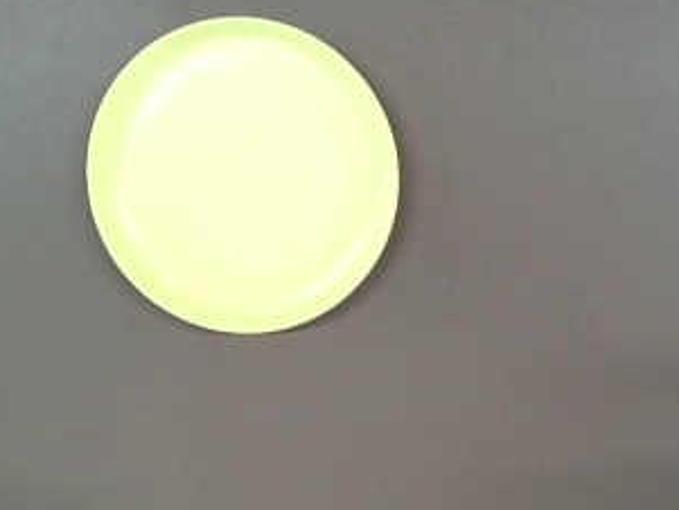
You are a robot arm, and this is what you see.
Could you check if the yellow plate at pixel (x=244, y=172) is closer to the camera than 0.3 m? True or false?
False.

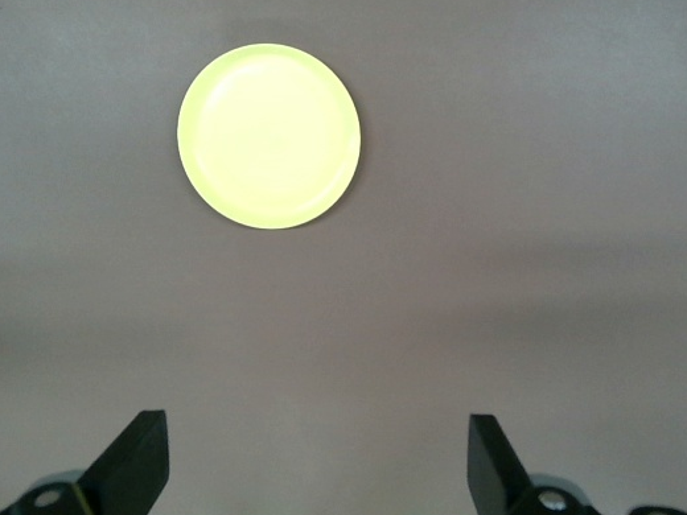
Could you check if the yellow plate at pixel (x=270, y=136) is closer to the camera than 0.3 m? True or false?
False.

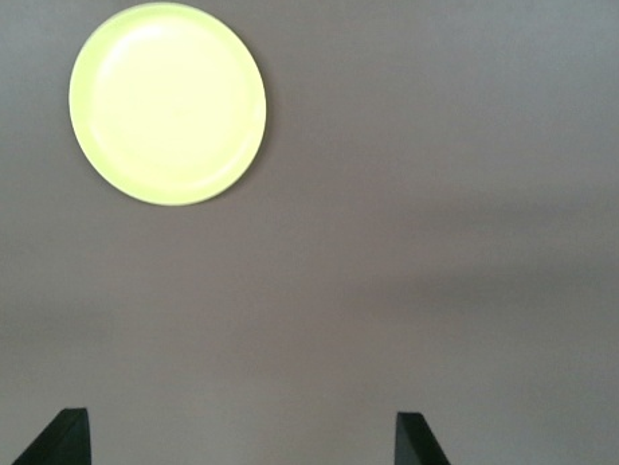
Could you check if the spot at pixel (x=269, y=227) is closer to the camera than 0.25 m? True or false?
False.

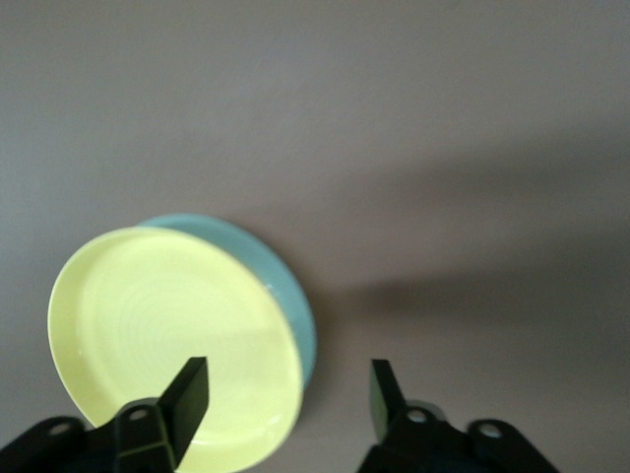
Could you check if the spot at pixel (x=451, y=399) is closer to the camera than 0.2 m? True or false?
False.

